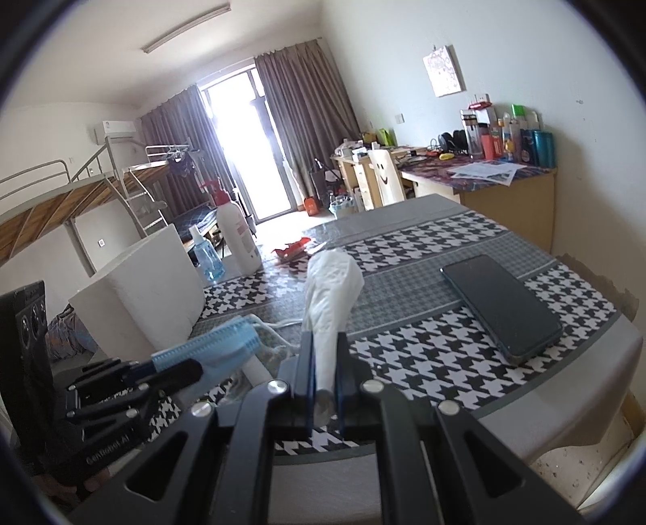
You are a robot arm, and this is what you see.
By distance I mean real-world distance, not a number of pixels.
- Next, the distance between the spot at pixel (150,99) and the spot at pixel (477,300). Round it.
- around 491 cm
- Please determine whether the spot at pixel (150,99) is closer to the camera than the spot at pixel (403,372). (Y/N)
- N
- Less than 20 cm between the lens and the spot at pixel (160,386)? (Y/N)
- Y
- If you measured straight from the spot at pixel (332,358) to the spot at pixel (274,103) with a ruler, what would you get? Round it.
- around 399 cm
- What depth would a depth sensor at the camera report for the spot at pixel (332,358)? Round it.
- around 9 cm
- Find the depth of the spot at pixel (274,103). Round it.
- around 302 cm
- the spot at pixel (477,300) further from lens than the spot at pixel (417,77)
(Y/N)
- N
